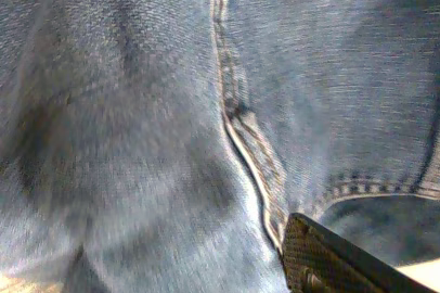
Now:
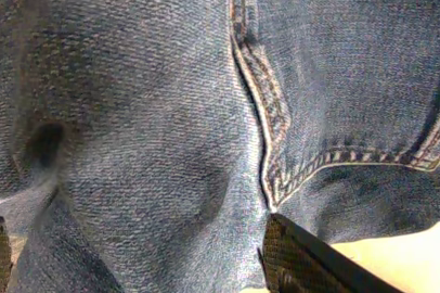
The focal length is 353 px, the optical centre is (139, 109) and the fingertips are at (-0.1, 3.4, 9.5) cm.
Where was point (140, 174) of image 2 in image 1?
[153, 239]
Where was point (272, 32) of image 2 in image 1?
[263, 94]
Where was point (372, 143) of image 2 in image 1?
[377, 176]
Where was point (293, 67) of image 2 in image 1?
[286, 122]
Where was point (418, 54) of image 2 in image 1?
[408, 94]
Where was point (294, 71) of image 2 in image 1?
[287, 125]
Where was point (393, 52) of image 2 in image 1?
[385, 93]
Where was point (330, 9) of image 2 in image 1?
[321, 59]
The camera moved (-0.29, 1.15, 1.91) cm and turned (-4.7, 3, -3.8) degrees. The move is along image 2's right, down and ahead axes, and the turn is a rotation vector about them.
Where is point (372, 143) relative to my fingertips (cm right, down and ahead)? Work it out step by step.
In image 1: (377, 176)
Lens distortion: small
Without the rotation = (377, 176) rotated by (4.7, -3, 3.8) degrees = (344, 159)
Disparity in x = 344 - 372 = -28 px
Pixels from centre = 344 - 139 = 205 px
Depth = (focal length * move right - pixels from centre * move ahead) / disparity = (353 * (-0.29) - 205 * 1.91) / (-28) = (-102.37 - 391.55) / (-28) = -493.92 / (-28) = 17.6 cm
Right of the camera = (x - centre x) * depth / focal length = (372 - 139) * 17.6 / 353 = 11.6 cm
Down from the camera = (y - centre y) * depth / focal length = (143 - 109) * 17.6 / 353 = 1.7 cm
Offset = (right, down, depth) - fingertips = (11.6, 1.7, 17.6) - (-0.1, 3.4, 9.5) = (11.7, -1.7, 8.1) cm
Is that point where the fingertips would close? no
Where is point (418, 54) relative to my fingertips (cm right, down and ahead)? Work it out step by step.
In image 1: (408, 94)
Lens distortion: small
Without the rotation = (408, 94) rotated by (4.7, -3, 3.8) degrees = (382, 83)
Disparity in x = 382 - 418 = -36 px
Pixels from centre = 382 - 139 = 243 px
Depth = (focal length * move right - pixels from centre * move ahead) / disparity = (353 * (-0.29) - 243 * 1.91) / (-36) = (-102.37 - 464.13) / (-36) = -566.5 / (-36) = 15.7 cm
Right of the camera ≈ 12.6 cm
Down from the camera ≈ -2.5 cm
Offset = (right, down, depth) - fingertips = (12.6, -2.5, 15.7) - (-0.1, 3.4, 9.5) = (12.7, -5.9, 6.2) cm
Is that point where the fingertips would close? no
